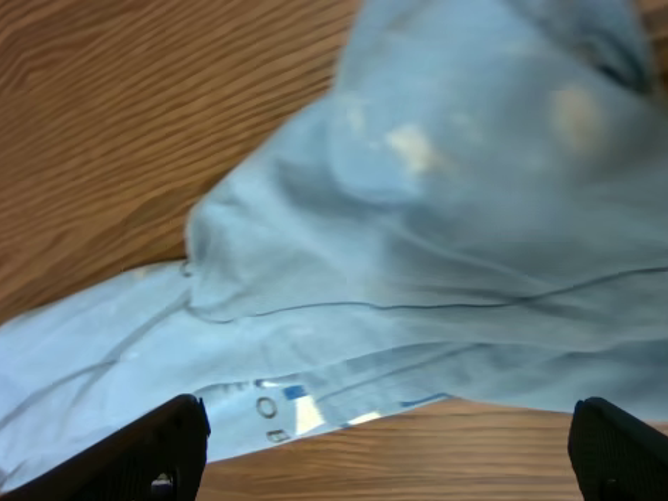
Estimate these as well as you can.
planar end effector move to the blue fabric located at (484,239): Right: 3.4 cm, up: 0.8 cm
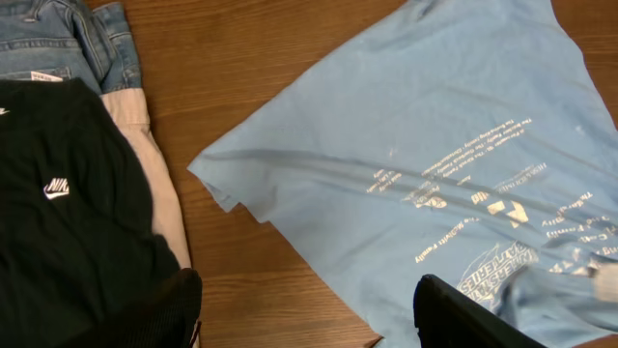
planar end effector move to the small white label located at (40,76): Left: 30.7 cm, up: 1.7 cm
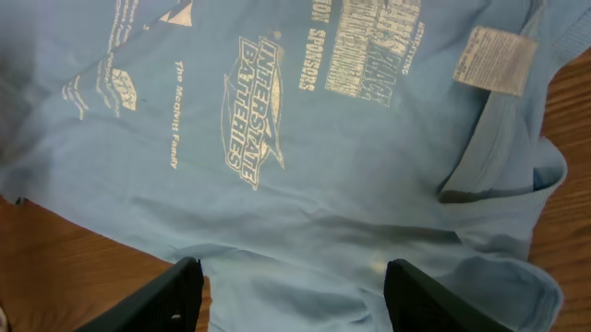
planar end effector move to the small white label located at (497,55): Right: 12.4 cm, up: 5.7 cm
